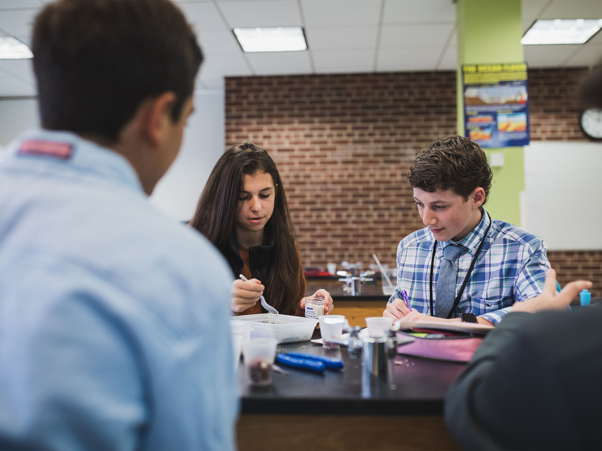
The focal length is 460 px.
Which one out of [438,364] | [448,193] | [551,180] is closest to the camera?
[438,364]

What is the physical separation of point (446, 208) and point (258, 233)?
31.4 inches

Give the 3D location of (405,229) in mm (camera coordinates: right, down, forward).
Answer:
(1148, 48, 4974)

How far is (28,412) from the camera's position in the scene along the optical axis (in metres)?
0.41

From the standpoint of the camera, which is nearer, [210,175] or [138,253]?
[138,253]

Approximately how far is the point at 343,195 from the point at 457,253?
11.2ft

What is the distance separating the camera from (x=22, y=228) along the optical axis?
0.46 meters

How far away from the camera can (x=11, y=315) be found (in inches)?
16.7

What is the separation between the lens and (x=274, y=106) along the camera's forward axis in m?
5.06

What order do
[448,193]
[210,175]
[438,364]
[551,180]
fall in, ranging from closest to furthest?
[438,364] < [448,193] < [210,175] < [551,180]

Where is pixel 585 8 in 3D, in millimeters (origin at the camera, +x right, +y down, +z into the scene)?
(2269, -1732, 3613)

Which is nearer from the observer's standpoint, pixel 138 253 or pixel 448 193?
pixel 138 253

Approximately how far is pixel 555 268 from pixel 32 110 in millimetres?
6333

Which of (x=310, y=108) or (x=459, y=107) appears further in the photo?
(x=310, y=108)

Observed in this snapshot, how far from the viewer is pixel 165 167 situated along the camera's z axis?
677mm

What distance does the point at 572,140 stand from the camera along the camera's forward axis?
4.88 m

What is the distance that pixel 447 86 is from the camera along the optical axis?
496 centimetres

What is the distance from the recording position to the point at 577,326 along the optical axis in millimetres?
655

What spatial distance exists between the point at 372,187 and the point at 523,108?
2006 millimetres

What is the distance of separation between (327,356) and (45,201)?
86 cm

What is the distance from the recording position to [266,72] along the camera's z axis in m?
4.95

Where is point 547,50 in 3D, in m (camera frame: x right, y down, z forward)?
(2.40, -1.71, 4.41)

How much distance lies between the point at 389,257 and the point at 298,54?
2.29m
